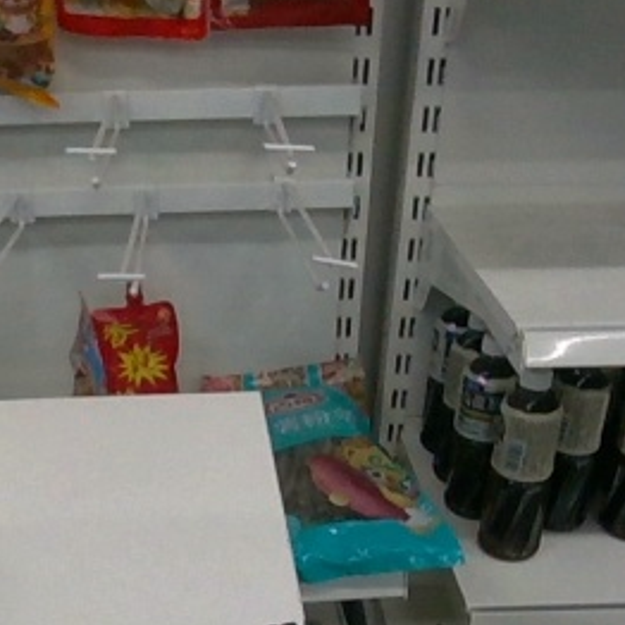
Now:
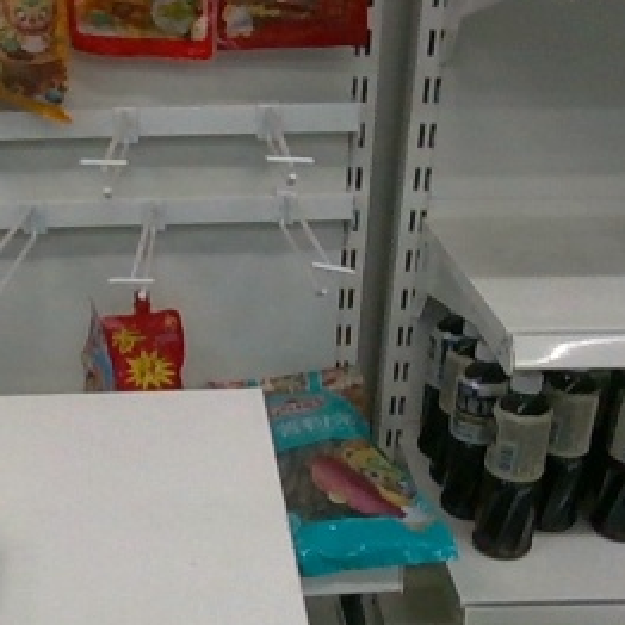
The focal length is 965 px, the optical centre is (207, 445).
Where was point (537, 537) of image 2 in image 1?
[545, 538]
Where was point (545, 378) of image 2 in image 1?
[555, 374]
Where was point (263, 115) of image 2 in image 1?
[260, 99]
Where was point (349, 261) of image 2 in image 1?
[350, 251]
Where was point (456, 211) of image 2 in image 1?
[462, 198]
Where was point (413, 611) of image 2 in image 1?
[416, 610]
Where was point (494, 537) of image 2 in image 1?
[501, 538]
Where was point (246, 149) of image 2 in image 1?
[243, 133]
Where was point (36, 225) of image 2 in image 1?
[24, 214]
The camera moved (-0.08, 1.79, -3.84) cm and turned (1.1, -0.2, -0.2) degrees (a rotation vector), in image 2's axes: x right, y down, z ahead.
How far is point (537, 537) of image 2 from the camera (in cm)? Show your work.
In image 1: (545, 538)
Lens distortion: small
With the camera's turn undone = (545, 538) rotated by (-1.1, 0.2, 0.2) degrees = (549, 558)
Disparity in y = 558 − 537 = 21 px
Pixels from centre = 558 − 445 = 113 px
Depth = (focal length × move down − pixels from centre × move ahead) / disparity = (965 × 1.79 − 113 × (-3.84)) / 21 = (1727.35 − (-433.92)) / 21 = 2161.27 / 21 = 102.9 cm
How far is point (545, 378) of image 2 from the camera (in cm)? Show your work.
In image 1: (555, 374)
Lens distortion: small
With the camera's turn undone = (555, 374) rotated by (-1.1, 0.2, 0.2) degrees = (559, 394)
Disparity in y = 394 − 378 = 16 px
Pixels from centre = 394 − 445 = -51 px
Depth = (focal length × move down − pixels from centre × move ahead) / disparity = (965 × 1.79 − (-51) × (-3.84)) / 16 = (1727.35 − 195.84) / 16 = 1531.51 / 16 = 95.7 cm
